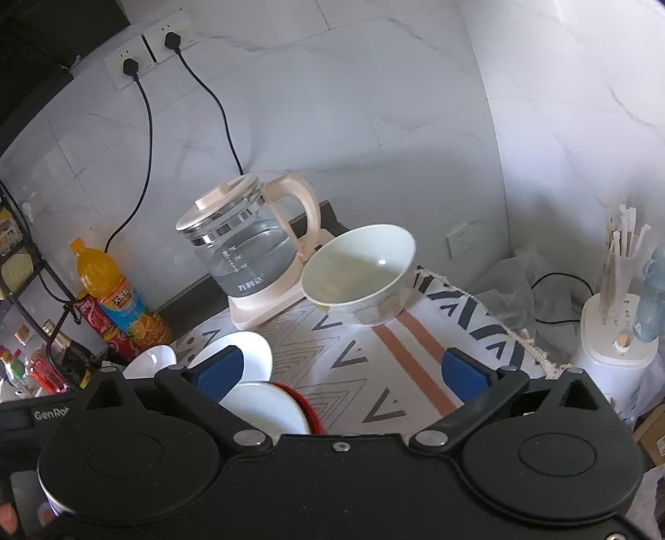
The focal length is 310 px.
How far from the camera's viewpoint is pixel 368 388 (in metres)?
0.32

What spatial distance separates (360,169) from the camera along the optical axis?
2.131ft

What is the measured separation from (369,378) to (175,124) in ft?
1.72

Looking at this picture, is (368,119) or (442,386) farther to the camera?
(368,119)

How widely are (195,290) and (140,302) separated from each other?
12.4cm

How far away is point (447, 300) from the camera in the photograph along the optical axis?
14.12 inches

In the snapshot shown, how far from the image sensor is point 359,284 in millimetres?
443

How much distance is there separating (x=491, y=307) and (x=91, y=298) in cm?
99.0

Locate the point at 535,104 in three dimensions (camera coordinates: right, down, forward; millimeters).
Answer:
(479, -421, 567)

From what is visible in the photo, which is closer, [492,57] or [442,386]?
[442,386]

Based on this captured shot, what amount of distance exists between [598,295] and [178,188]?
2.948 ft

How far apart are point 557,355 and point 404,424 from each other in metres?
0.68

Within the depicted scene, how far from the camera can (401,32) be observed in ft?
1.74

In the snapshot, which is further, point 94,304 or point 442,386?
point 94,304

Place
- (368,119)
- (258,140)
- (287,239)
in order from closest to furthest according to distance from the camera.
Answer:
(287,239)
(258,140)
(368,119)

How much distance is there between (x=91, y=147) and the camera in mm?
394

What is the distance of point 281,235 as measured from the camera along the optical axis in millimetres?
455

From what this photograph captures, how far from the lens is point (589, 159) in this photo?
0.52 metres

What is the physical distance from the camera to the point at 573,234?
69.2cm

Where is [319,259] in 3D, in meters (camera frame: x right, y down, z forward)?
(-0.030, -0.020, 0.425)

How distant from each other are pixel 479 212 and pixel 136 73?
3.070ft

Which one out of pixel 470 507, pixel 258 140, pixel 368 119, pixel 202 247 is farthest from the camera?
pixel 368 119

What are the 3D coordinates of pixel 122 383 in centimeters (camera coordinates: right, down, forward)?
(-6.2, 3.1, 6.8)
